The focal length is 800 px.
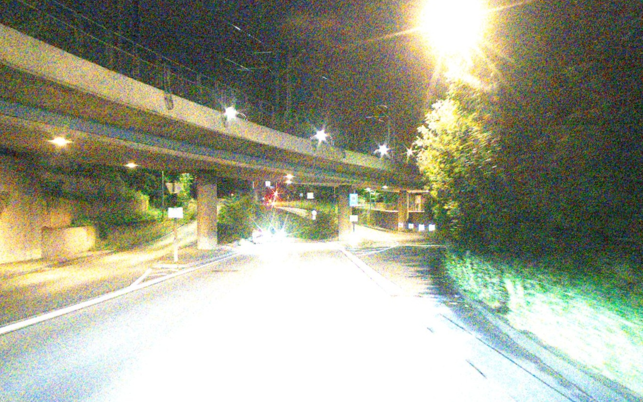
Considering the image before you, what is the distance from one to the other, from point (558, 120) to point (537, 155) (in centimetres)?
66

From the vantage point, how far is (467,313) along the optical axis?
15447 millimetres

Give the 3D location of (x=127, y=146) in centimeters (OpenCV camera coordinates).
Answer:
(-825, -221, 3451)

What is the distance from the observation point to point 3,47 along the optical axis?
21.6 metres

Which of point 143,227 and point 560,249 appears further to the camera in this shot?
point 143,227

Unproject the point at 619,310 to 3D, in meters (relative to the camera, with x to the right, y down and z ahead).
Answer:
(3.26, 1.14, 8.65)

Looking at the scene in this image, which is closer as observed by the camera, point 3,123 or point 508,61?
point 508,61

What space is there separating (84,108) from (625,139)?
75.3 feet

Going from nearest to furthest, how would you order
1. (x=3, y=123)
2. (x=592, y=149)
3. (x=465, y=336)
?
(x=592, y=149) < (x=465, y=336) < (x=3, y=123)

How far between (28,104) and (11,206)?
9.79m

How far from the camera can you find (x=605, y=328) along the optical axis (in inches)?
328

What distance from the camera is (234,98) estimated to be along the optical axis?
140 ft

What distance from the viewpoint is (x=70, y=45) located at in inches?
1036

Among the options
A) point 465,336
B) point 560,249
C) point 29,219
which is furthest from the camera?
point 29,219

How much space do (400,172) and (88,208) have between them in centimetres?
3109

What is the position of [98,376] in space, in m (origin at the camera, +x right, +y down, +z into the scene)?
(-2.39, 1.80, 8.65)

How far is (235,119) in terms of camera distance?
42185 mm

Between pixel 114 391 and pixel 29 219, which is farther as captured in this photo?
pixel 29 219

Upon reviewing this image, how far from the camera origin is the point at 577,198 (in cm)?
1091

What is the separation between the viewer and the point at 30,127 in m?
27.1

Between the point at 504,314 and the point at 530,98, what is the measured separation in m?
3.47

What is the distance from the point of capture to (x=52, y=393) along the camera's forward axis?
25.4 feet

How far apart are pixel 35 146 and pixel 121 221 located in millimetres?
28822
